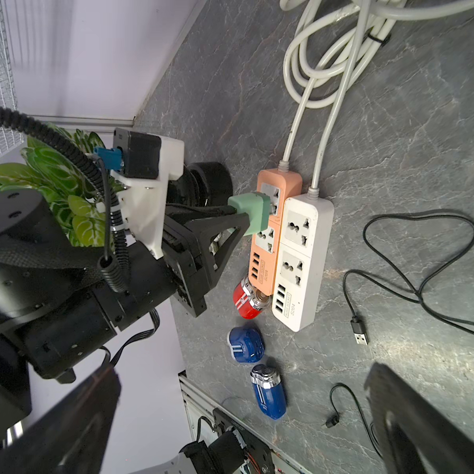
**How much more must the gripper move forward for its fingers to be level with the red shaver at (244, 301) (mm)?**
260 millimetres more.

**How far left/right must the TCP travel to sit in line with the red shaver at (244, 301) (mm)?**
For the red shaver at (244, 301): 5 millimetres right.

